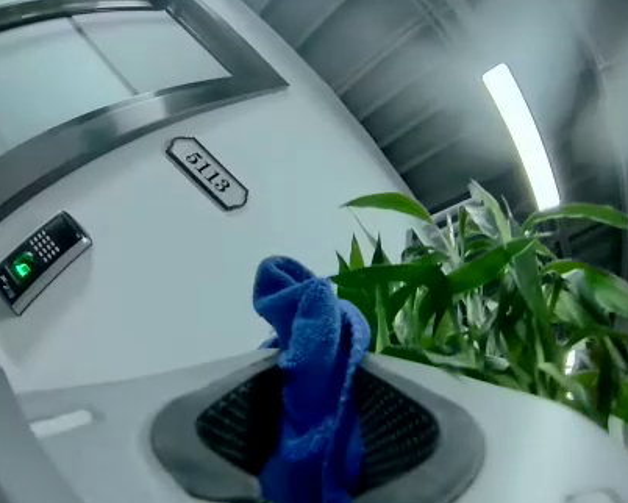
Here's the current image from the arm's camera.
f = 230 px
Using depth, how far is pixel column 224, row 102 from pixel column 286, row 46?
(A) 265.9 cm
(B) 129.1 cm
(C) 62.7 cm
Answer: B
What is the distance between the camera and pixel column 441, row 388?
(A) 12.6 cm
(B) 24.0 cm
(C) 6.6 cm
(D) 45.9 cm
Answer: C
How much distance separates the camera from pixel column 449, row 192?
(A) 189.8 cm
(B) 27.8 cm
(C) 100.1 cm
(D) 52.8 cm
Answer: A
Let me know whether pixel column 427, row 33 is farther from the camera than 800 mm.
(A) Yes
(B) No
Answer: A
